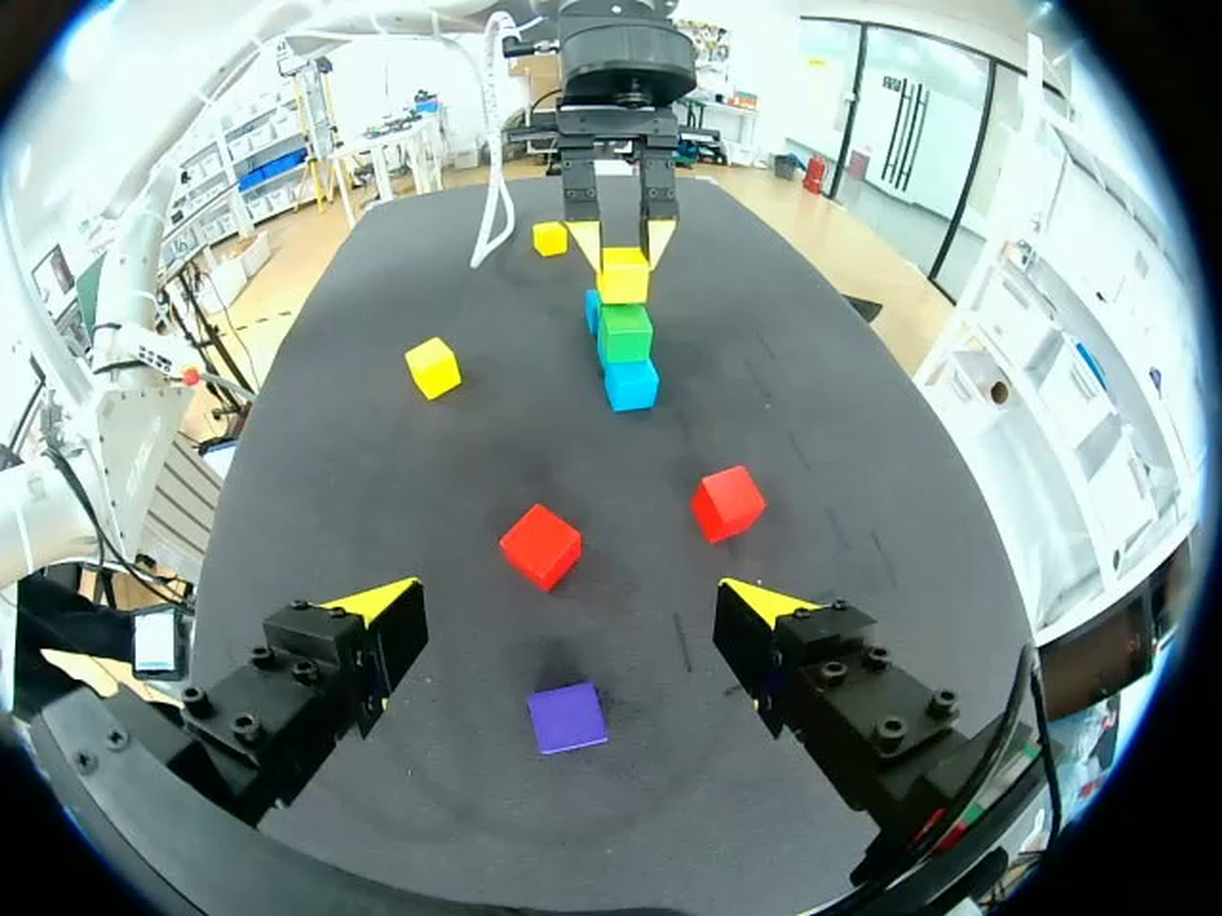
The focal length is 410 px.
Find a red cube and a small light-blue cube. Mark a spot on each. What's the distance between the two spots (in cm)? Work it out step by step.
Red cube: pixel (541, 544), depth ≈ 19.8 cm
Small light-blue cube: pixel (631, 382), depth ≈ 27.0 cm
Difference across the image ≈ 10.7 cm
Depth difference = 27.0 − 19.8 = 7.2 cm
Straight-line distance = √(difference across the image² + depth difference²) = √(10.7² + 7.2²) = 12.9 cm
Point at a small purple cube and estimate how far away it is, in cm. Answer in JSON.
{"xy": [566, 714], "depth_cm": 14.7}
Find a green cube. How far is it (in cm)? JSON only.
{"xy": [625, 329], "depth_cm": 25.7}
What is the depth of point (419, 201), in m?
0.583
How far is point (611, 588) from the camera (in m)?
0.214
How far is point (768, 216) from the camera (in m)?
2.478
